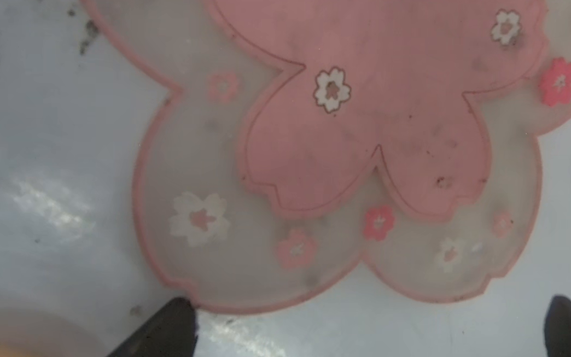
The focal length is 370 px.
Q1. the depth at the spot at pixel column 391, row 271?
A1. about 11.6 cm

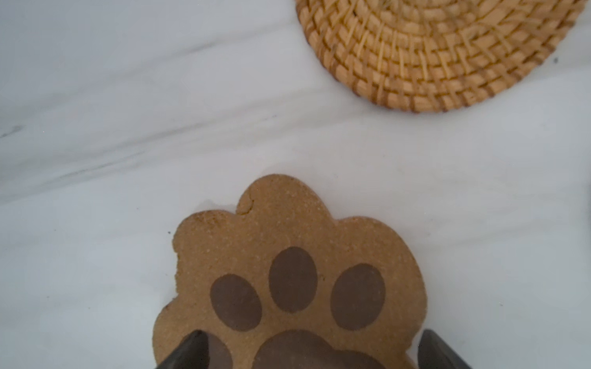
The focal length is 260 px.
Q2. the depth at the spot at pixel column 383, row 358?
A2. about 9.5 cm

